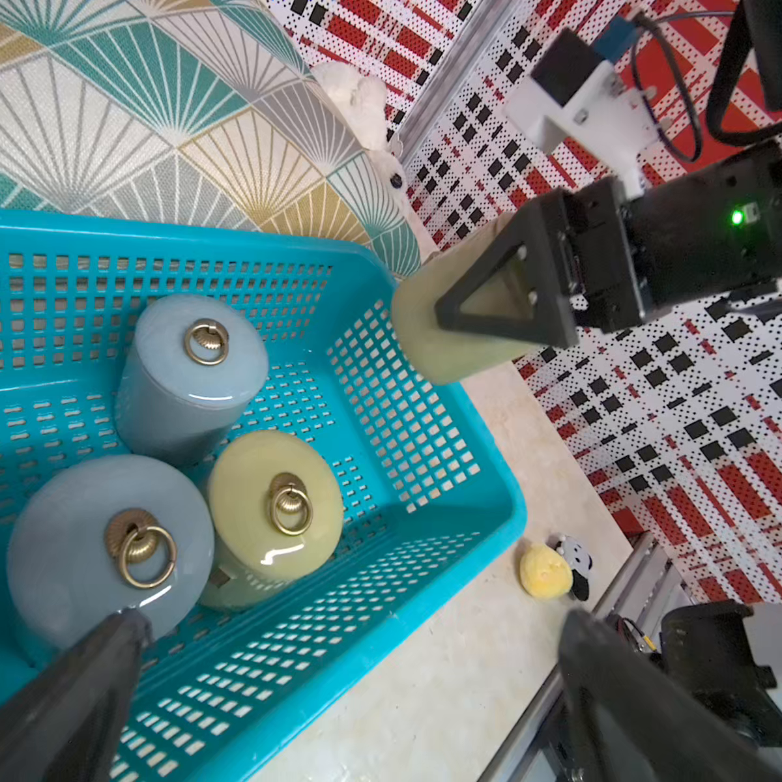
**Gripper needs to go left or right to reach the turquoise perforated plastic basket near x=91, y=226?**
left

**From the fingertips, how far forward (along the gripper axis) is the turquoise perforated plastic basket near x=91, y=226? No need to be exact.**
approx. 0.19 m

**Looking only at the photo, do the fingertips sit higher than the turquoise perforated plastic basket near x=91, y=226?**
no

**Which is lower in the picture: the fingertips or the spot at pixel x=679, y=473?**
the fingertips

